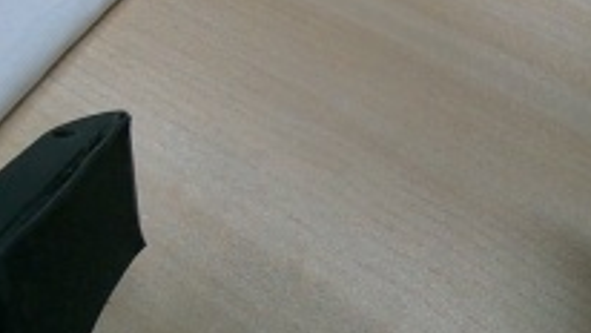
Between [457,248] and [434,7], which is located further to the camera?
[434,7]

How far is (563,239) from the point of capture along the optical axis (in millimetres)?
115

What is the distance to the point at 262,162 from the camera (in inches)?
5.02

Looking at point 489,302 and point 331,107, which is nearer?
point 489,302

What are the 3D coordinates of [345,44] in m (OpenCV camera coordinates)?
(0.012, -0.028, 0.140)

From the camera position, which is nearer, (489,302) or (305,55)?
(489,302)

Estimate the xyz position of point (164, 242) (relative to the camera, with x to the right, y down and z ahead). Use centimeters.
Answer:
(-2.4, 1.4, 12.1)

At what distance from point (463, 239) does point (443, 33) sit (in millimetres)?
50

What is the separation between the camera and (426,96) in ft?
0.433

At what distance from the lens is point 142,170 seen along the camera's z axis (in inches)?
5.06

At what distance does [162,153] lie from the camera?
5.13 inches

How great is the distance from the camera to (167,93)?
0.451 feet

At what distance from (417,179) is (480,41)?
0.126 ft

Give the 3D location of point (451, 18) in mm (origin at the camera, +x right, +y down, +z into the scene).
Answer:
(37, -35, 141)

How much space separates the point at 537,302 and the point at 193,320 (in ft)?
0.198

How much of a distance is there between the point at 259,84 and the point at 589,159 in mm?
70

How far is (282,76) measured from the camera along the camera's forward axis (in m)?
0.137

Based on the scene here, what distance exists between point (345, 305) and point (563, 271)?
40mm

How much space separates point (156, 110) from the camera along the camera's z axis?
5.34 inches

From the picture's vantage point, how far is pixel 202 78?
0.455 ft
